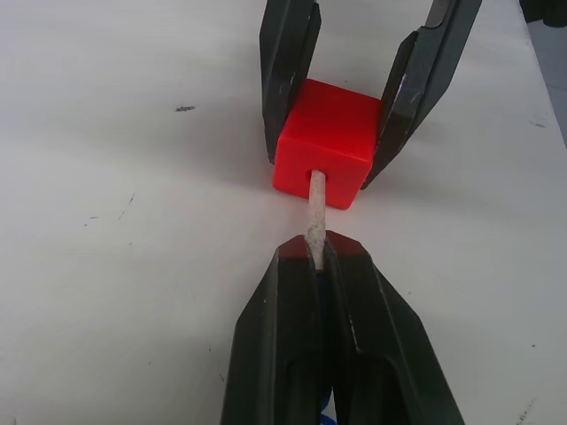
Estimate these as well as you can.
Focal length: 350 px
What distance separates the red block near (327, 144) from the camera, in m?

0.102 m

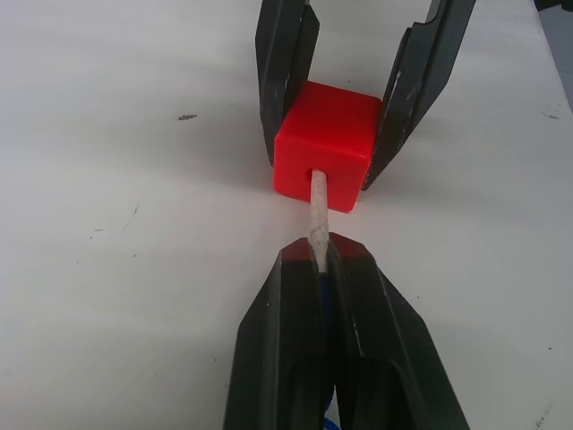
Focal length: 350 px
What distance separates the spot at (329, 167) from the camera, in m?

0.105 m

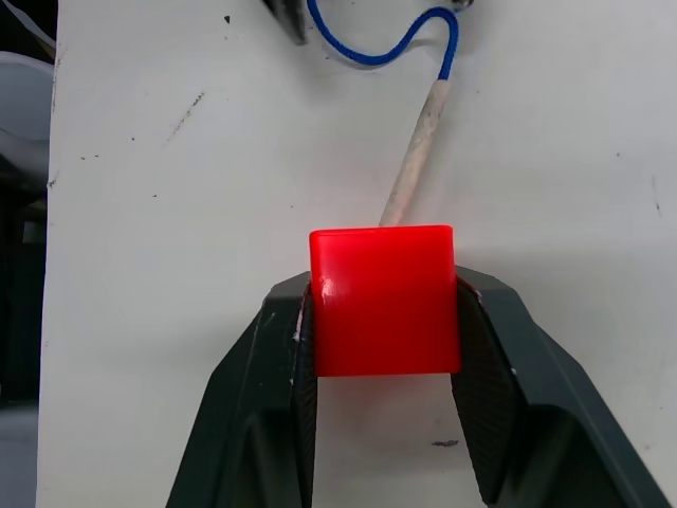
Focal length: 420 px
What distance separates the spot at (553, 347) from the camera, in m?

0.064 m

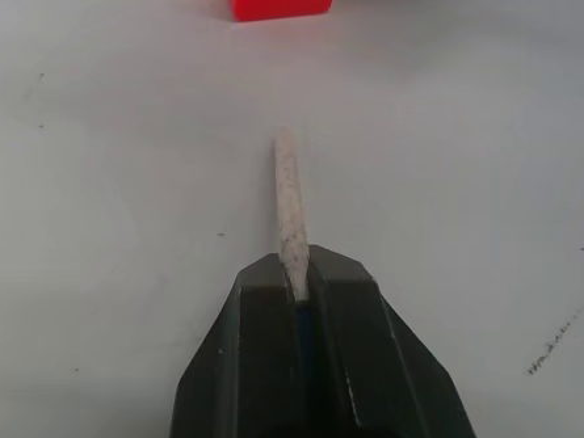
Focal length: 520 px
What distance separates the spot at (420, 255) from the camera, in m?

0.111 m

